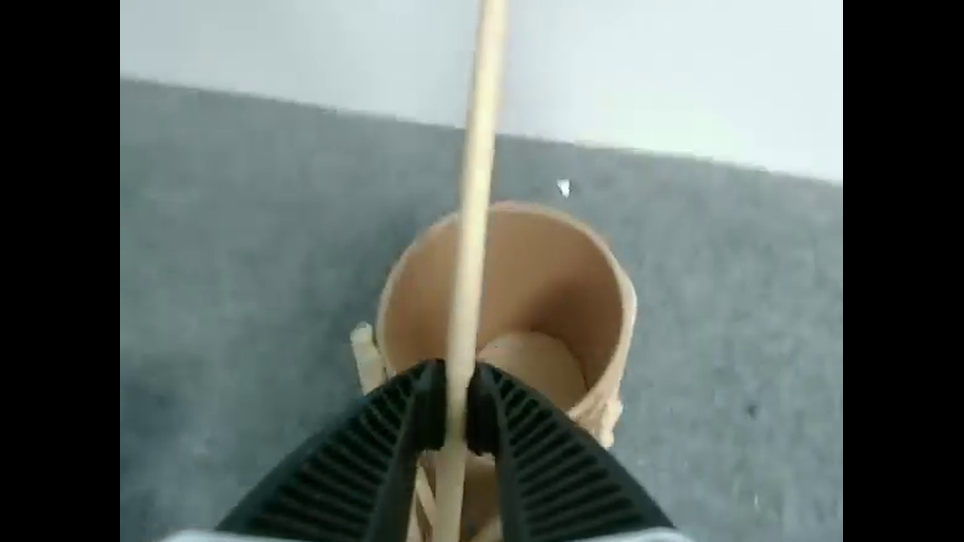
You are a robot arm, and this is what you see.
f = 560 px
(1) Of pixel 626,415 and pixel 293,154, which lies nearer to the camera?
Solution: pixel 626,415
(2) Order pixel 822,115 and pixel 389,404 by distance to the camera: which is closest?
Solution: pixel 389,404
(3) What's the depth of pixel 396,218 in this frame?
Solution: 42.0 cm
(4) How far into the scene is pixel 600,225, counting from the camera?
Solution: 38.9 cm
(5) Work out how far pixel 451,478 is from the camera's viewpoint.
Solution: 13.2 cm
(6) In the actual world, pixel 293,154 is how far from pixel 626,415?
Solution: 33.7 cm
